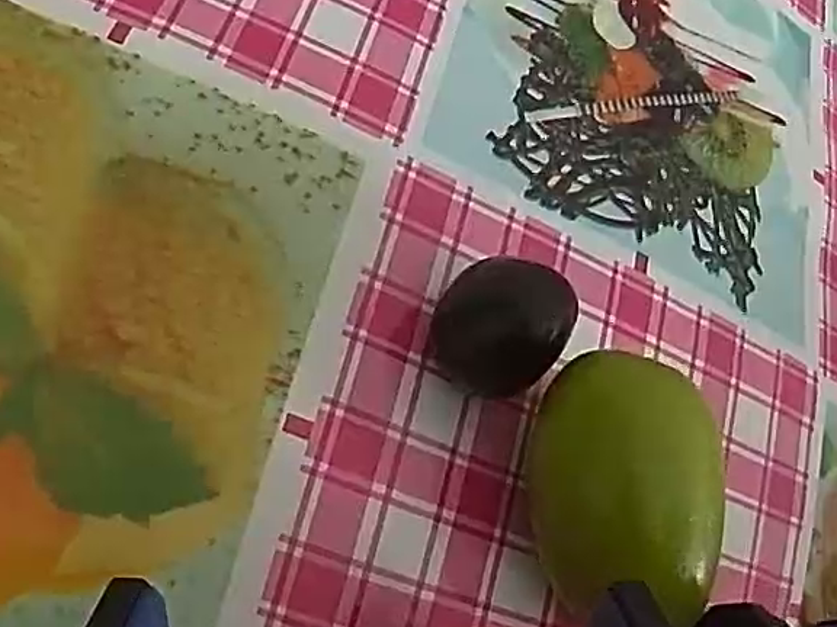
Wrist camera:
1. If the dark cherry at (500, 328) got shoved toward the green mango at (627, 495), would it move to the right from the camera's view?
yes
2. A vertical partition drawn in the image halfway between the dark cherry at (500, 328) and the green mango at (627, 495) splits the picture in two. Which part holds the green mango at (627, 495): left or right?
right
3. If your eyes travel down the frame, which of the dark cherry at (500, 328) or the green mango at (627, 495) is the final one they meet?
the green mango
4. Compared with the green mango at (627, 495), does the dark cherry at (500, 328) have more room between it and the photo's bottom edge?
yes
